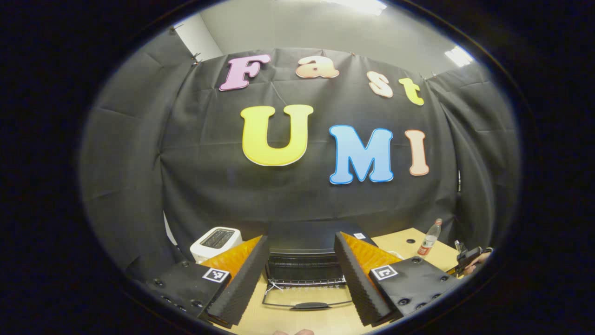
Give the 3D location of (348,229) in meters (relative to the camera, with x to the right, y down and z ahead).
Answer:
(0.179, 0.239, 0.462)

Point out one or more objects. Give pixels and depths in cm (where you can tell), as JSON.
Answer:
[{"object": "plastic bottle", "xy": [428, 238]}, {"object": "white toaster", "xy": [214, 239], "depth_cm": 41.2}, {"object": "black electric oven", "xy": [304, 242], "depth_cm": 39.4}]

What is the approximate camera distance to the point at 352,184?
2.169 feet

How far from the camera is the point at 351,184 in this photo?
2.169ft

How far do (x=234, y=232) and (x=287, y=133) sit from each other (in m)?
0.533

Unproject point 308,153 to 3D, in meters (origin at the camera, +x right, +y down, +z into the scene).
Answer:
(0.049, -0.080, 0.654)

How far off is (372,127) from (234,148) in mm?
694

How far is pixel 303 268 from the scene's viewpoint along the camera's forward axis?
0.445 m

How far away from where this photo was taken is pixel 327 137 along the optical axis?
66.0 centimetres

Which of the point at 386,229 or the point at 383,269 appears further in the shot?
the point at 386,229

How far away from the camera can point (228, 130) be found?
0.646 m

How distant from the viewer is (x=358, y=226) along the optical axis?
478mm

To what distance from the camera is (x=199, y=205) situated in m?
0.627

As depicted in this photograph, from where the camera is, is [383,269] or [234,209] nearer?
[383,269]

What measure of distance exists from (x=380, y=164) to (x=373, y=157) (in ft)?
0.169

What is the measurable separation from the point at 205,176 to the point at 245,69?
745 mm

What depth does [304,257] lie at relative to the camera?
330 millimetres

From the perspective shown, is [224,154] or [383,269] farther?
[224,154]
